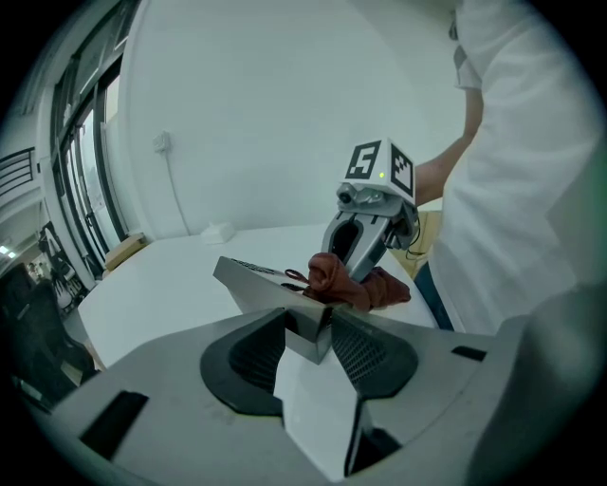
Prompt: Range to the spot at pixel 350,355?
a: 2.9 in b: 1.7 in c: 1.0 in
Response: a: 2.9 in

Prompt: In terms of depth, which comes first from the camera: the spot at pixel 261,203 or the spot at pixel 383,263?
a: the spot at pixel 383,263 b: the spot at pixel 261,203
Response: a: the spot at pixel 383,263

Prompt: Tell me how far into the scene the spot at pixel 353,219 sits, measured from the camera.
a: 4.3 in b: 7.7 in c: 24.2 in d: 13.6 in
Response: b: 7.7 in

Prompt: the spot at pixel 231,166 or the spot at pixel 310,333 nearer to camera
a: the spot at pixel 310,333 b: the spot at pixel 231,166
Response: a: the spot at pixel 310,333

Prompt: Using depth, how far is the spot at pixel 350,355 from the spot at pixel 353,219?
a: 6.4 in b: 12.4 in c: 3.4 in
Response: a: 6.4 in

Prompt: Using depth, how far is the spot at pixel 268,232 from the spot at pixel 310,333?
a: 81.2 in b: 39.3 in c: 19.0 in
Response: c: 19.0 in

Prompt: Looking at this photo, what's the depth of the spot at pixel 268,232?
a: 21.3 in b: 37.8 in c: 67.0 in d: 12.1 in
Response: a: 21.3 in

